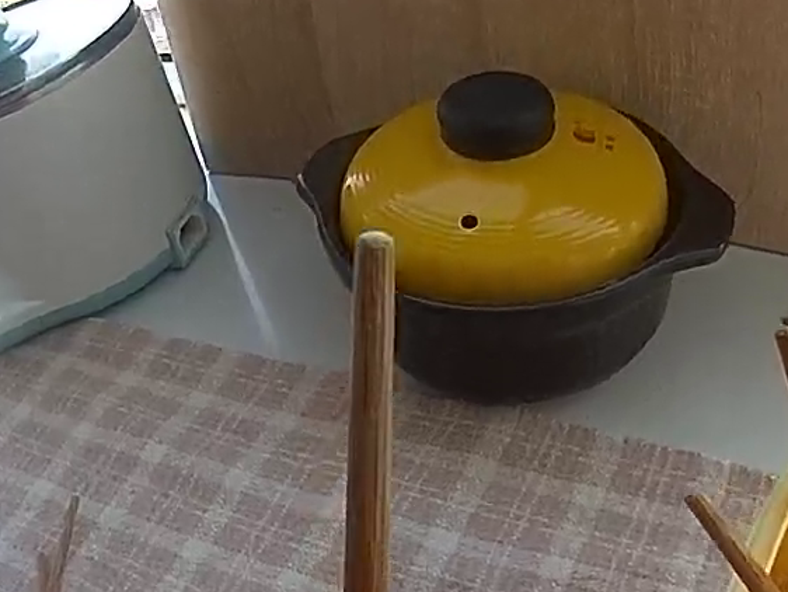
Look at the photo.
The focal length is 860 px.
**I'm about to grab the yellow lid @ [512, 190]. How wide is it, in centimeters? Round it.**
14cm

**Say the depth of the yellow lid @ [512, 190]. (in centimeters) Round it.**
33cm

